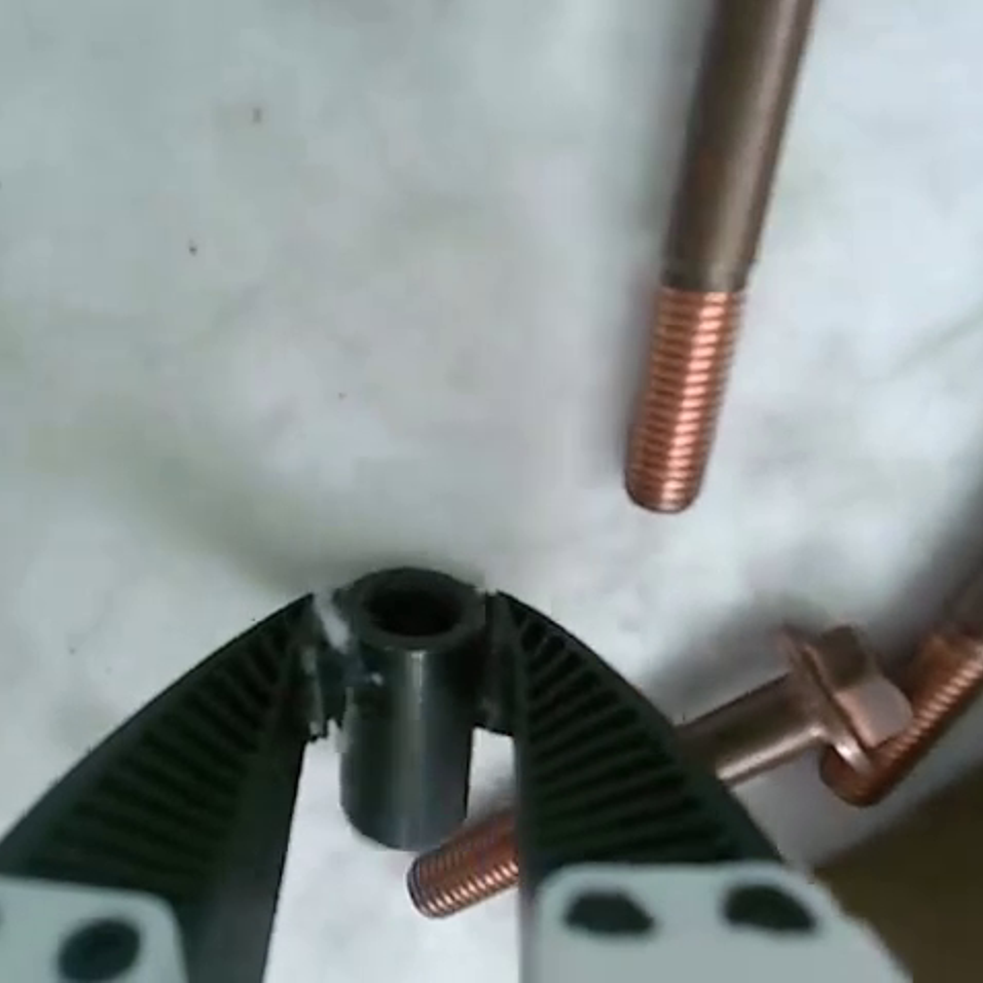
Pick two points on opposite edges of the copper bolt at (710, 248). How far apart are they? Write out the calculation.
True size ≈ 1.0 cm
Edges: (667, 238), (753, 258)
Apparent size = √((753 - 667)² + (258 - 238)²) = 88 px
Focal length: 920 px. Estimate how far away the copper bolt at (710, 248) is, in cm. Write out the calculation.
Depth = focal length · true size / apparent size = 920 · 1.0 / 88 = 10.5 cm
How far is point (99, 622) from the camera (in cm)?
13.8
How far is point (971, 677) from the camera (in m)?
0.13
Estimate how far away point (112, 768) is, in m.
0.10
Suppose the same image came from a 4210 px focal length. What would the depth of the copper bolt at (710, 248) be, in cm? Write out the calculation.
Depth = focal length · true size / apparent size = 4210 · 1.0 / 88 = 47.8 cm
